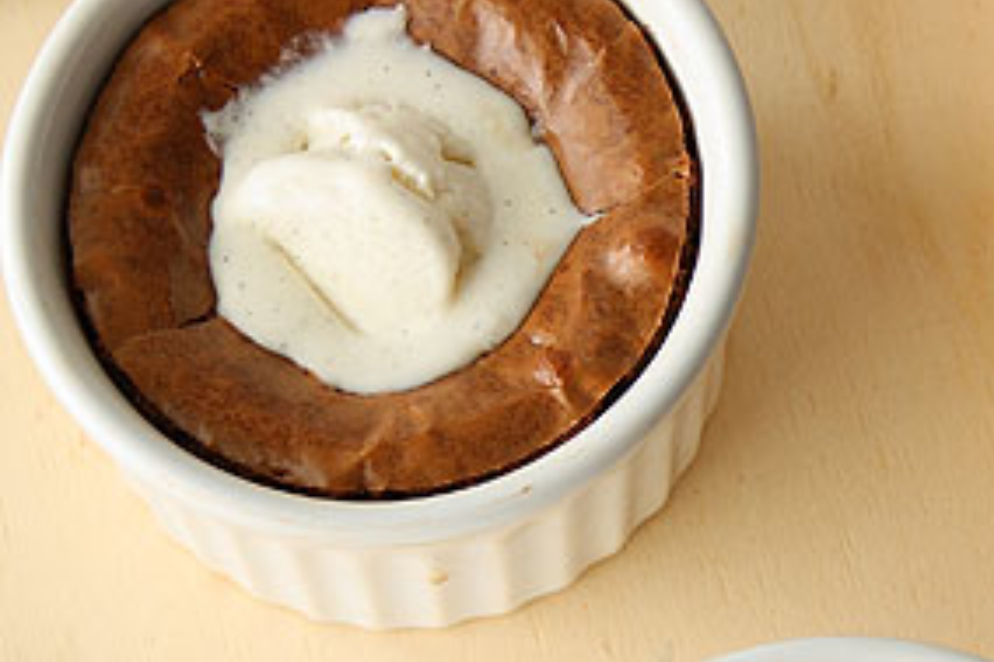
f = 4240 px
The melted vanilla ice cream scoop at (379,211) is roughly 4.4 cm across.
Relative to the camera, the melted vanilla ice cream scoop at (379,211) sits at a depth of 52.4 cm.
